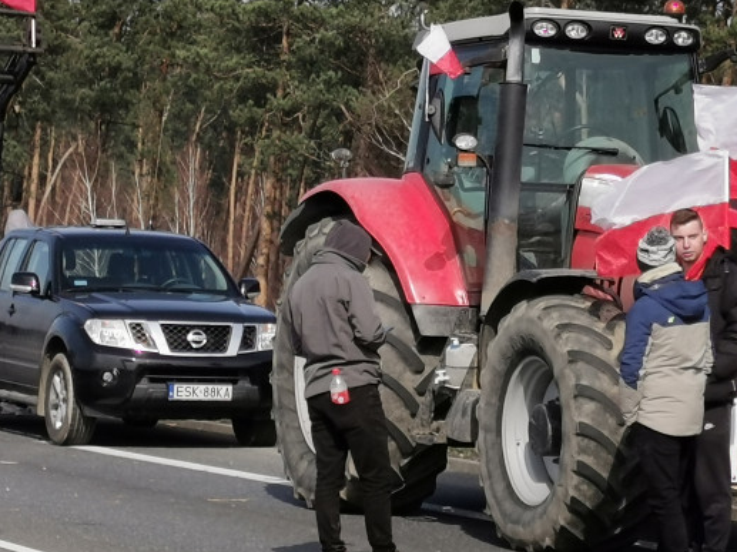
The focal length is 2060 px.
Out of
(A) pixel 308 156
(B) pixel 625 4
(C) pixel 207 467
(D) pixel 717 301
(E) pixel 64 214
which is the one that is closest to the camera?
(D) pixel 717 301

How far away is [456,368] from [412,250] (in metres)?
0.81

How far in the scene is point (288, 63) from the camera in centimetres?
5391

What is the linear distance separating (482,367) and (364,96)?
132 feet

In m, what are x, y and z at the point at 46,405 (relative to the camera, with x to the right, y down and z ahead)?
(-2.77, 1.11, 18.00)

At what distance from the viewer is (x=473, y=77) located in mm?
12159

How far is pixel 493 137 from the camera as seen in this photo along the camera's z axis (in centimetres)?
1184

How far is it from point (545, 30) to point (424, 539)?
2965mm

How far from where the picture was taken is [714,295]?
33.3 feet

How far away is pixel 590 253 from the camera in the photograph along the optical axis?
1151 cm

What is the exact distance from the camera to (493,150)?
1177 centimetres

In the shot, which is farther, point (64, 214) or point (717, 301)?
point (64, 214)

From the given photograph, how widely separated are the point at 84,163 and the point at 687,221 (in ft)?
187

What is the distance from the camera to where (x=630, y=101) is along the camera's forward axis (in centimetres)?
1195

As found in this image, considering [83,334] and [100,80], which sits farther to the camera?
[100,80]

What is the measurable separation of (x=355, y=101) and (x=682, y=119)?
39.3 meters

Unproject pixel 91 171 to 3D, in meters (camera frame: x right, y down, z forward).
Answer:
(-9.86, -3.73, 74.09)

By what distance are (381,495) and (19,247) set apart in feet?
35.0

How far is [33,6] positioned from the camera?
27.7 metres

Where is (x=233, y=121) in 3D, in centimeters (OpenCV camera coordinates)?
(-373, -424, 5685)

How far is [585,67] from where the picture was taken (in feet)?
39.1

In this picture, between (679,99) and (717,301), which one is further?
(679,99)

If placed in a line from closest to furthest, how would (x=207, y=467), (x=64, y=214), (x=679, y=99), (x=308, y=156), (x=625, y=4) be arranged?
(x=679, y=99)
(x=207, y=467)
(x=625, y=4)
(x=308, y=156)
(x=64, y=214)
